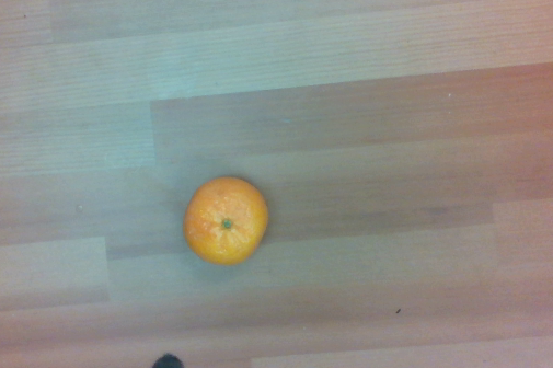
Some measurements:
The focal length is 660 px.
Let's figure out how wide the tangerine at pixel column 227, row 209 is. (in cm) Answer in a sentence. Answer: The estimated width of the tangerine at pixel column 227, row 209 is 4.7 centimeters.
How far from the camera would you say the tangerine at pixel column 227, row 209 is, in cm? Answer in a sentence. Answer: In this image, the depth of the tangerine at pixel column 227, row 209 is roughly 38.6 centimeters.
